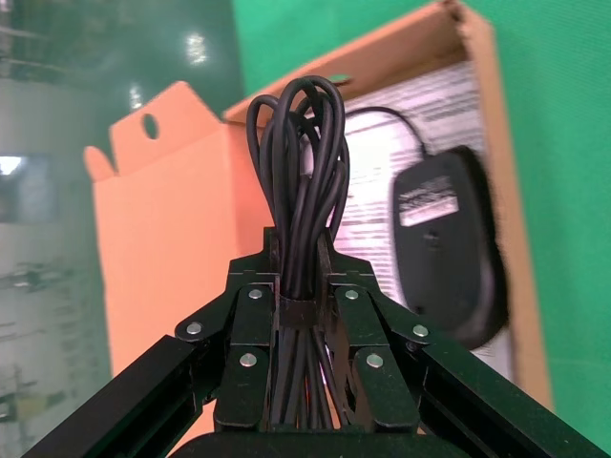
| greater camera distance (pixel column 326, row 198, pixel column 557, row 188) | pixel column 557, row 188 |
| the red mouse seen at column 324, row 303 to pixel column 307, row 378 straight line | can't see any red mouse |
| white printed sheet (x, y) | column 414, row 125 |
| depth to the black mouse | 8.3in |
